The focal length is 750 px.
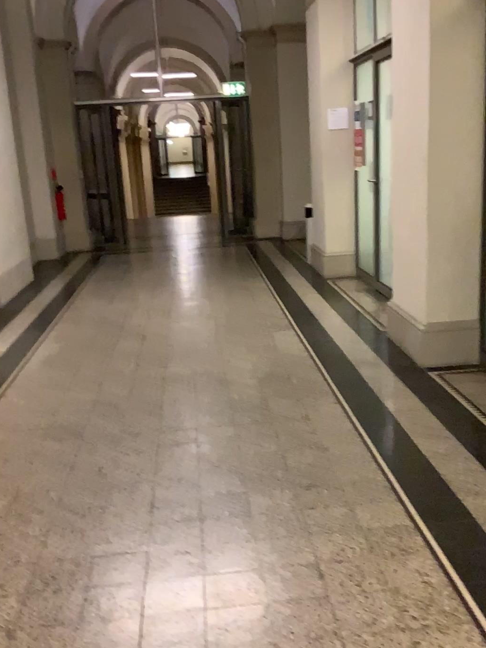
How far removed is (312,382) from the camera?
14.9 ft

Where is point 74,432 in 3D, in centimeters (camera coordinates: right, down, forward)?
(-89, 57, 398)

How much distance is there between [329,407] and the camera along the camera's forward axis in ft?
13.5

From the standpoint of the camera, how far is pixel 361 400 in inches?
165

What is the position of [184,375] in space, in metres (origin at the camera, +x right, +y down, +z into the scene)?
(-0.37, 0.33, 4.82)

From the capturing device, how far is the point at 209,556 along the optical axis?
2701mm

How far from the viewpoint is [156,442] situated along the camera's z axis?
12.4 feet

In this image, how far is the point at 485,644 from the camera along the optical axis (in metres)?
2.12

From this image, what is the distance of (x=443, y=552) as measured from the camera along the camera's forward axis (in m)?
2.61

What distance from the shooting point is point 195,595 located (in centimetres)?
247

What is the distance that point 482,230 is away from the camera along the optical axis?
464cm

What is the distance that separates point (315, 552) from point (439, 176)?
2.71 m

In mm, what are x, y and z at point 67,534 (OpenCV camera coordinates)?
(-683, 820, 2920)

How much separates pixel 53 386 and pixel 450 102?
2.96 m
